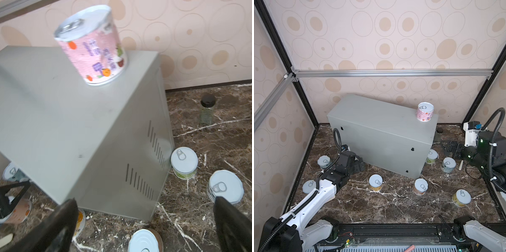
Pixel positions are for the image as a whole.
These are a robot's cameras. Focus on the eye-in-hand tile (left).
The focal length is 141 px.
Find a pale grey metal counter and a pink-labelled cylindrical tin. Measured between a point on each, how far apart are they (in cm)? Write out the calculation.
Pale grey metal counter: pixel (42, 113), depth ~ 19.9 cm
Pink-labelled cylindrical tin: pixel (94, 47), depth ~ 16.1 cm
Difference across the image ~ 11.1 cm
Depth difference = 19.9 - 16.1 = 3.8 cm
Total distance = sqrt(difference across the image**2 + depth difference**2) = sqrt(11.1**2 + 3.8**2) = 11.7 cm
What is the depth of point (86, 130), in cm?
15.8
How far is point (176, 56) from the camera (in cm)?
55.8
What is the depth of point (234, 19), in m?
0.436
